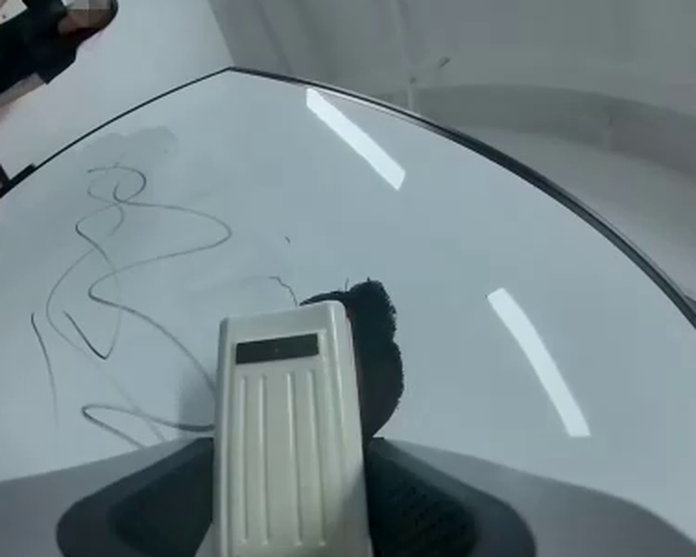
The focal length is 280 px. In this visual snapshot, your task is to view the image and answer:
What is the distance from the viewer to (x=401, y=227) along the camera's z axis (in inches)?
7.82

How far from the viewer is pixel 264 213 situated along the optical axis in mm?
213

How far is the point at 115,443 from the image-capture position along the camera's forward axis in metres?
0.102

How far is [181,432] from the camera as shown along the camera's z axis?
0.111 m

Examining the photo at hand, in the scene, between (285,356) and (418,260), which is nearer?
(285,356)

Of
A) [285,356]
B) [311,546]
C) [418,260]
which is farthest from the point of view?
[418,260]

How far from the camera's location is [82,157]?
367mm

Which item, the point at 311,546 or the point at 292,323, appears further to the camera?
the point at 292,323

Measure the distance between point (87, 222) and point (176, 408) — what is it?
0.268 metres

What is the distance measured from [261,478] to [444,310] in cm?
12.5

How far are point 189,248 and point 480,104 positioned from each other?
2207 millimetres

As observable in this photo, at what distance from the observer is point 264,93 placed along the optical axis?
16.43 inches

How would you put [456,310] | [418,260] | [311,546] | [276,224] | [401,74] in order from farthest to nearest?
[401,74]
[276,224]
[418,260]
[456,310]
[311,546]

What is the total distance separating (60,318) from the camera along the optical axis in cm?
15.1

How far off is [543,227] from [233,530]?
0.849 ft

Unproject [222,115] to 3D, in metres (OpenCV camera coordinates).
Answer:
(-0.180, -0.256, 0.372)

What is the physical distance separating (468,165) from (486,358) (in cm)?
18.8

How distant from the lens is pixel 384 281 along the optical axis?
0.557 feet

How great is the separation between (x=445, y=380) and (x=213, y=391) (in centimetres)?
11.9

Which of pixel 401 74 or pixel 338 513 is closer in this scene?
pixel 338 513

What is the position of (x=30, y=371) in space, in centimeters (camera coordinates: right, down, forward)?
(-23.9, 6.7, 12.1)

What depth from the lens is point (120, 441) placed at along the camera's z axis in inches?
4.06

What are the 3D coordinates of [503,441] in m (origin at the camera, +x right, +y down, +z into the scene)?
(0.075, 0.073, 0.113)
